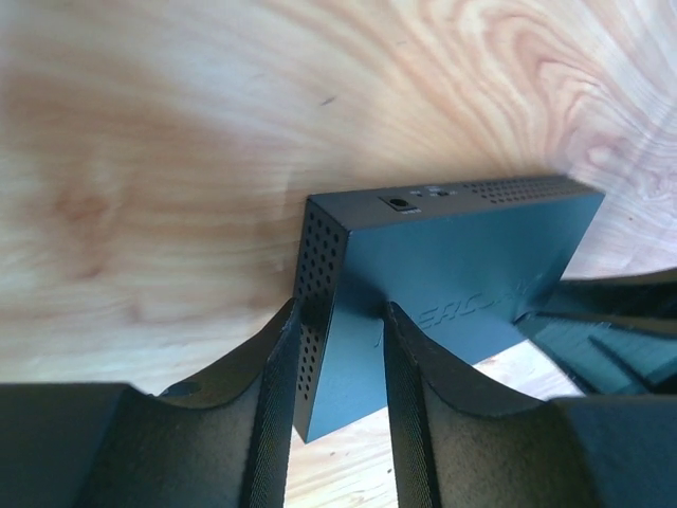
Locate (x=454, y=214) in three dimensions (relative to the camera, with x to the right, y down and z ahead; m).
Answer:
(0.037, -0.015, 0.142)

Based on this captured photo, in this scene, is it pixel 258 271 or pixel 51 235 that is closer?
pixel 51 235

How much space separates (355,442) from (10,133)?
230 millimetres

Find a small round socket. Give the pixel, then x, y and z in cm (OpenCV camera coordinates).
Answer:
(400, 201), at (1.9, -1.9, 14.4)

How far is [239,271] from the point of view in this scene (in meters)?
0.134

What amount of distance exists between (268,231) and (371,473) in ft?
0.761

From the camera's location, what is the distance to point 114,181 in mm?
99

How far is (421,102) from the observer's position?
140 millimetres

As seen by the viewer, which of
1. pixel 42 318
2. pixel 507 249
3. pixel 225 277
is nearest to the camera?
pixel 42 318

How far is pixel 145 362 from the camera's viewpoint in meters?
0.132

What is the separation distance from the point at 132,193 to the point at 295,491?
0.677ft

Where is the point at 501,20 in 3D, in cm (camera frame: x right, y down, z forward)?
(5.4, -8.2, 14.1)

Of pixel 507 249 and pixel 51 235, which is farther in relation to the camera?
pixel 507 249

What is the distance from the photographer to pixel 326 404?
15.8 cm

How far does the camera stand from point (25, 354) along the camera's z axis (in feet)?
0.355

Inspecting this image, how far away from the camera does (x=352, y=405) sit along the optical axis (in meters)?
0.169

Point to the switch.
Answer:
(467, 254)

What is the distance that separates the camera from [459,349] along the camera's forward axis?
20.0cm

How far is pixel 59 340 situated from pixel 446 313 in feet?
0.445
